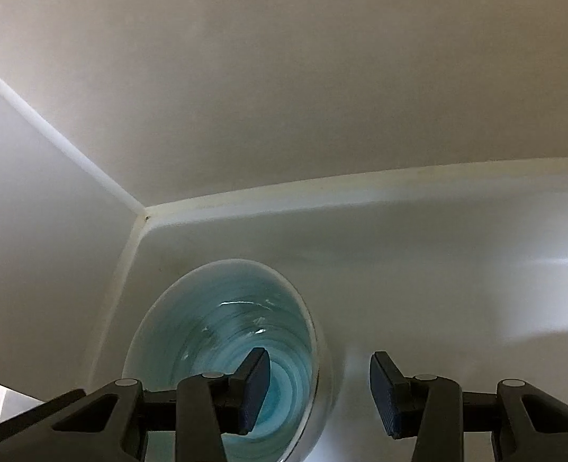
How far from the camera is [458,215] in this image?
172mm

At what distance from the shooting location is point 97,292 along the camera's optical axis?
0.845ft

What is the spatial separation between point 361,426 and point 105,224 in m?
0.211

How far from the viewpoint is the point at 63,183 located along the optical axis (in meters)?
0.232

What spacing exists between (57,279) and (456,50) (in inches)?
9.90

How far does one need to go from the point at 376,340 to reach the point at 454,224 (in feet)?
0.214

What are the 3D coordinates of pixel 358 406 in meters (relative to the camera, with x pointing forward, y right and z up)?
(0.164, 0.033, -0.078)

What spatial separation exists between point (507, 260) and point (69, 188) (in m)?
0.256

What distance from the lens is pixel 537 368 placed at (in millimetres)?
129

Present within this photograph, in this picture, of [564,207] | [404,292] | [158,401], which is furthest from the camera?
[404,292]

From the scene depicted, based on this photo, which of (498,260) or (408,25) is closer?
(408,25)

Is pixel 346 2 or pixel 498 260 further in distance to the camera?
pixel 498 260

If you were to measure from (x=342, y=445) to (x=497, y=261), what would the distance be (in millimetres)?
108

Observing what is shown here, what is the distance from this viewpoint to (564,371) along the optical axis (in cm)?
12.2

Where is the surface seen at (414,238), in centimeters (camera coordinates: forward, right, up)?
(18.6, 6.2, -0.3)

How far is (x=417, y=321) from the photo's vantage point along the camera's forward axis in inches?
6.66

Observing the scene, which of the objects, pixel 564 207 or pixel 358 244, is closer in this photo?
pixel 564 207

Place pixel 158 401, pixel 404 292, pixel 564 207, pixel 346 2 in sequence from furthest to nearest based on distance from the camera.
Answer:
pixel 404 292 → pixel 564 207 → pixel 346 2 → pixel 158 401

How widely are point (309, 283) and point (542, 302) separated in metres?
0.120

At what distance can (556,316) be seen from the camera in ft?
0.445

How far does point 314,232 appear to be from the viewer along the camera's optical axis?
21.4 centimetres

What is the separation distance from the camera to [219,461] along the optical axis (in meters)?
0.059

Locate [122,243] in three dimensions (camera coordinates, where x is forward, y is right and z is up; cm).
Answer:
(27.5, -11.7, -0.7)
